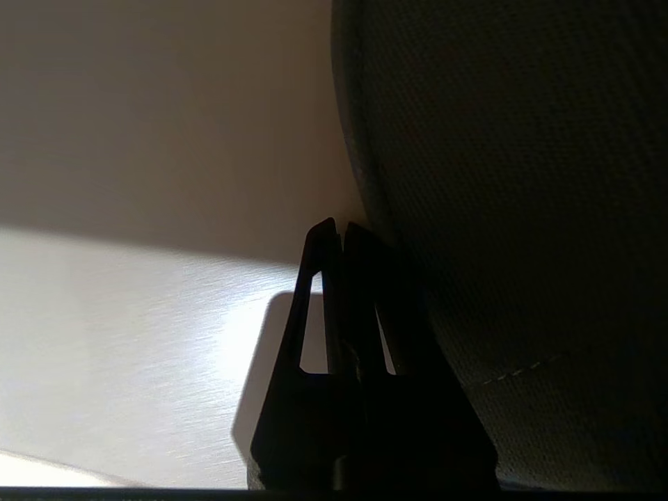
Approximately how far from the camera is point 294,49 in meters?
0.124

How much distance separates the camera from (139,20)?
12.6 centimetres

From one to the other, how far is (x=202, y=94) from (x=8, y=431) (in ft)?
0.643

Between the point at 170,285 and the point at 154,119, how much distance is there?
0.168 feet

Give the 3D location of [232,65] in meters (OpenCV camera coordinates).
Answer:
(-0.030, -0.053, 0.126)

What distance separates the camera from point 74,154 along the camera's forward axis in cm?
13.3

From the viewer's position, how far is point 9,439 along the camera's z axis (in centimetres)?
20.9

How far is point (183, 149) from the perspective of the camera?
129 millimetres

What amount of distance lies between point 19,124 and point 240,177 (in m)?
0.075

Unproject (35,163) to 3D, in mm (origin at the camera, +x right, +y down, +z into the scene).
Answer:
(-94, -27, 135)

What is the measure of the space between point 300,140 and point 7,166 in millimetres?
95

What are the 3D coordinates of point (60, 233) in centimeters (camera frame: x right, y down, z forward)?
(-8.9, -0.5, 13.9)

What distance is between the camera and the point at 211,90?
127 millimetres

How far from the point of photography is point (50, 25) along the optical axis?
0.128 meters

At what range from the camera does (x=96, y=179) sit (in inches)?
5.22

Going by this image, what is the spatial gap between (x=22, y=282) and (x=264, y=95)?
0.107 meters

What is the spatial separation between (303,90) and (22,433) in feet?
0.692

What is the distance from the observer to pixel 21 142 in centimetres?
13.5
